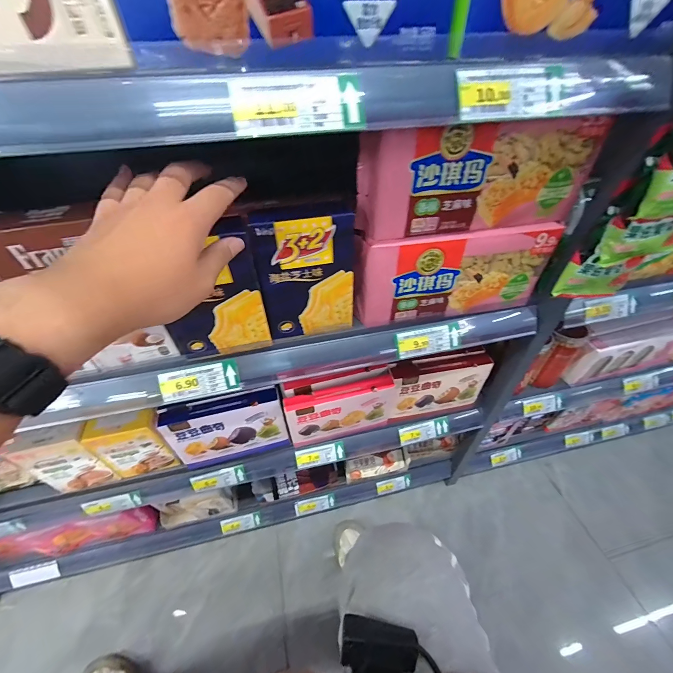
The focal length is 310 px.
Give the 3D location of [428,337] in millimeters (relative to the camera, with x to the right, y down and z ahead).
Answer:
(128, 1, 429)

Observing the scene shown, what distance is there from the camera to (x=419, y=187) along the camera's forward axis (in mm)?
312

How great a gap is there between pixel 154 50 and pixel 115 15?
23 millimetres

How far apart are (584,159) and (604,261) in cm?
11.3

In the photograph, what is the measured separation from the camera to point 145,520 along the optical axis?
2.267 ft

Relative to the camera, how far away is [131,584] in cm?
78.0

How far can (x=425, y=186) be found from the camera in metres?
0.313

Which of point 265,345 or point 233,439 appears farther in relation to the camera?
point 233,439

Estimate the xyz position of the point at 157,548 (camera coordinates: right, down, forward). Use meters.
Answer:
(-0.435, 0.517, 0.747)

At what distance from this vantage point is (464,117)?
242 mm

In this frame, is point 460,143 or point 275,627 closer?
point 460,143

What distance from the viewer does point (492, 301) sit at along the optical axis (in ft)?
1.411

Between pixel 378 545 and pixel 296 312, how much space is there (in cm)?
28.7

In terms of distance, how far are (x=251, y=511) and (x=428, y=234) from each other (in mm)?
747

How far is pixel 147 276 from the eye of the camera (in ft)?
0.629

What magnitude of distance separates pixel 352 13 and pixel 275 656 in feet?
3.353

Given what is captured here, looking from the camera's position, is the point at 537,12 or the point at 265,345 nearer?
the point at 537,12

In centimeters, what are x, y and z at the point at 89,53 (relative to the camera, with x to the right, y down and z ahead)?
(-15.8, -18.1, 19.6)

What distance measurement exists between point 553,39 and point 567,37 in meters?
0.013

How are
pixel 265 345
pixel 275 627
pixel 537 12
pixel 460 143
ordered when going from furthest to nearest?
pixel 275 627
pixel 265 345
pixel 460 143
pixel 537 12

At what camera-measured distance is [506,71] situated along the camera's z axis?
24.2 cm

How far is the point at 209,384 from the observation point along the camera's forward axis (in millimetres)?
387

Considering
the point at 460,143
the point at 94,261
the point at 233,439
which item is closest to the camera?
the point at 94,261
